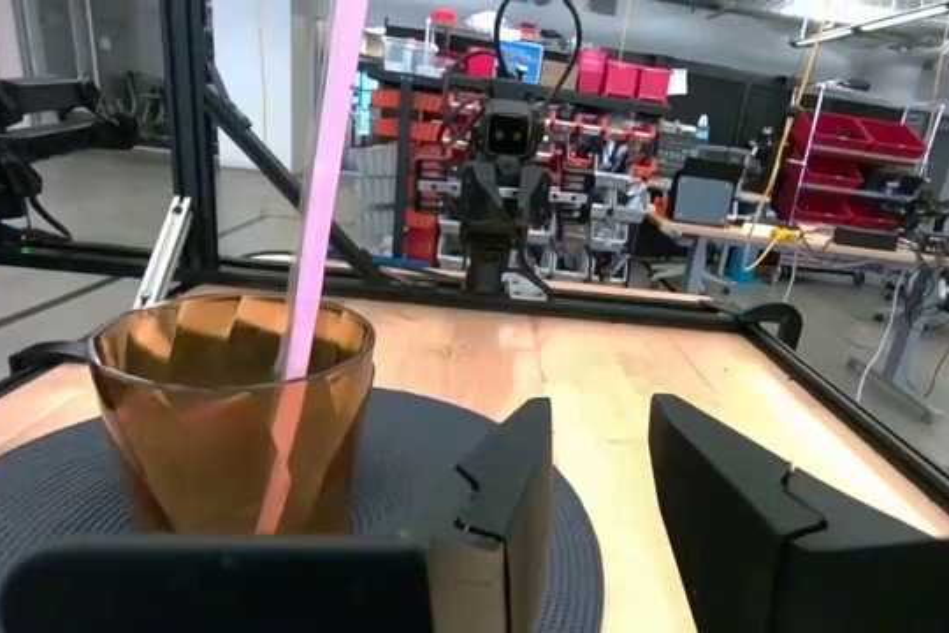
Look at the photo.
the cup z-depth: 22.1 centimeters
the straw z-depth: 14.5 centimeters
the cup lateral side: left
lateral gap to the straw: left 6.3 centimeters
